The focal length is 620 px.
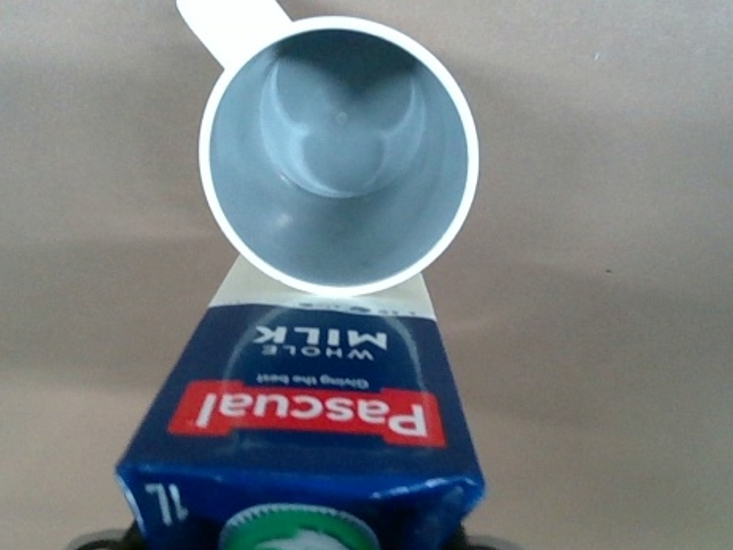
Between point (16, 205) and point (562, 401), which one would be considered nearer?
point (16, 205)

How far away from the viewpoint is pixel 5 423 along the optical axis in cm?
32.8

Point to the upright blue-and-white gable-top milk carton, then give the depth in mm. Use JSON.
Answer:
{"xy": [302, 441], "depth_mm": 116}

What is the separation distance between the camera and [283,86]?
0.864ft

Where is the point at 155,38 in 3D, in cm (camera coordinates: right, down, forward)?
(-8.8, -9.8, 25.5)

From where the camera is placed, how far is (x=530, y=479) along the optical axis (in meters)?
0.348

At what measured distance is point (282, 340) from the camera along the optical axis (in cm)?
15.7

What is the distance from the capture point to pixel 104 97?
26.3 cm

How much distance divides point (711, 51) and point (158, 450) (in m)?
0.269

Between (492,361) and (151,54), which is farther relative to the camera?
(492,361)

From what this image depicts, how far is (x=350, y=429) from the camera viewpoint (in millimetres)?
120

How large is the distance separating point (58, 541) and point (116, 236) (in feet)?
0.683

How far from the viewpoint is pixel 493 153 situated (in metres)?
0.277

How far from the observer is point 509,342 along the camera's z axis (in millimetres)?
314

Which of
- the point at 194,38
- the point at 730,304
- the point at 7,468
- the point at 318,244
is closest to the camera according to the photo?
the point at 318,244

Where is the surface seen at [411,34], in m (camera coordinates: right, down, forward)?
(0.018, -0.099, 0.257)

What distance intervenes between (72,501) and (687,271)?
358mm

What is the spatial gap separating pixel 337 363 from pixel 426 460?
3.9cm
